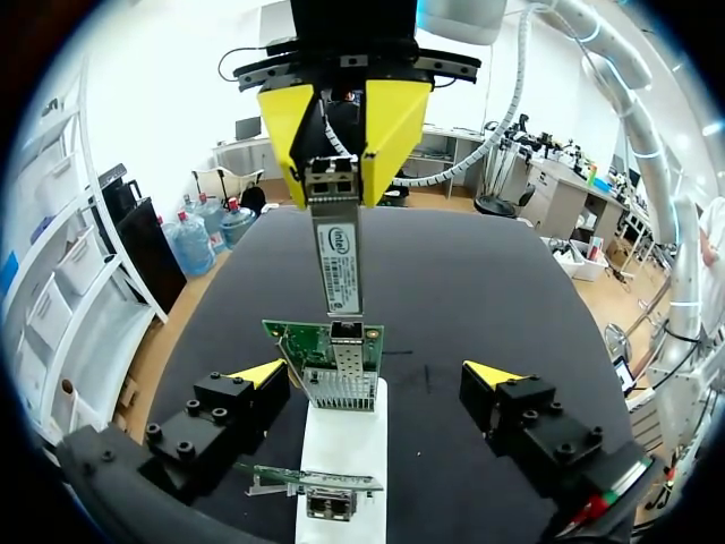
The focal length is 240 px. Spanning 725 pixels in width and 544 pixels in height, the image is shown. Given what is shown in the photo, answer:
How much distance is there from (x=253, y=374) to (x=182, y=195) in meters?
2.436

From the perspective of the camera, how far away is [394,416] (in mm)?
214

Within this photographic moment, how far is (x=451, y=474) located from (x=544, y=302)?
311 mm

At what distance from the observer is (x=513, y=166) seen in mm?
1725

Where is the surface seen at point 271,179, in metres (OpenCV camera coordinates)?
(-1.396, -1.328, 2.845)

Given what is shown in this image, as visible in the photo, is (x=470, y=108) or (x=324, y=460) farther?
(x=470, y=108)

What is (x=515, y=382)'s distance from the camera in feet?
0.242

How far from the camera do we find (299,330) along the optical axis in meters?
0.120

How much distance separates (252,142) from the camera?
185.1cm

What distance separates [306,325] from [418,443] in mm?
175

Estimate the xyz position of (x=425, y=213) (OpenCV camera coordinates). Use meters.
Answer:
(0.119, -0.146, 0.527)

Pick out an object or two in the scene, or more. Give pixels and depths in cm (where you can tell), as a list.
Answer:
- white rack [341, 455]: 17.6 cm
- green network card [339, 368]: 13.4 cm
- optical module [339, 243]

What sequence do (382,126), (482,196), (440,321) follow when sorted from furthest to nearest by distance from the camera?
(482,196)
(440,321)
(382,126)

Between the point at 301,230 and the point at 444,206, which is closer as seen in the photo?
the point at 301,230

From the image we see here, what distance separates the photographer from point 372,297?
1.100ft

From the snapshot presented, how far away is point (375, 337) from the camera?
0.405ft

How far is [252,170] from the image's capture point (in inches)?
107.46

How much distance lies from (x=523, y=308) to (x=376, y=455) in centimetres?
29.8
